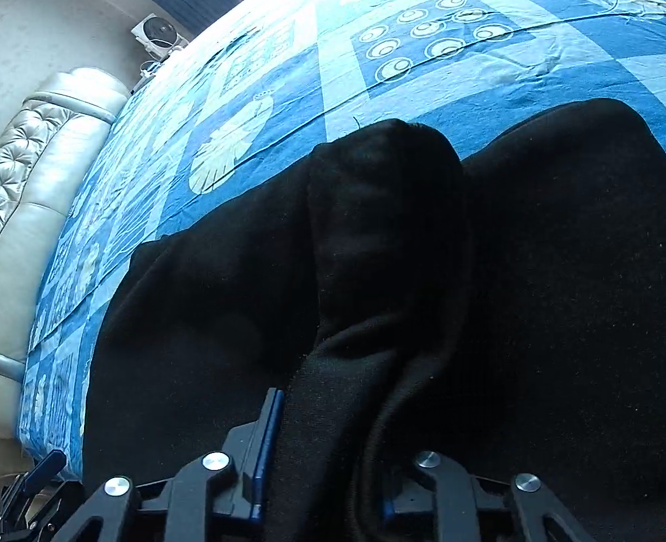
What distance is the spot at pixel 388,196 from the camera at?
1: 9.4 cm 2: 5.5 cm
1: 9.4 cm

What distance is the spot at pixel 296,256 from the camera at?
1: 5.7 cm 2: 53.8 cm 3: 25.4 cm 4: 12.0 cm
4: 12.0 cm

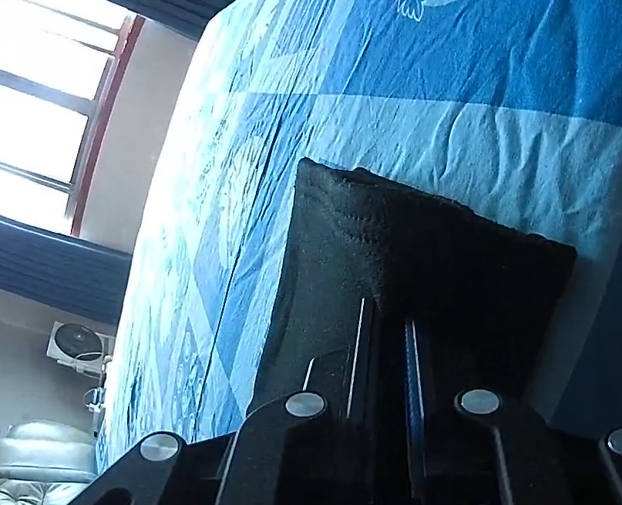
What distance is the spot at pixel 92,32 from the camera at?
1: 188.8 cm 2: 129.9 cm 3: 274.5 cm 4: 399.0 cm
3: 274.5 cm

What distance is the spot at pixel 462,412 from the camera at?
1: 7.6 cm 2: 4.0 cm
1: 7.6 cm

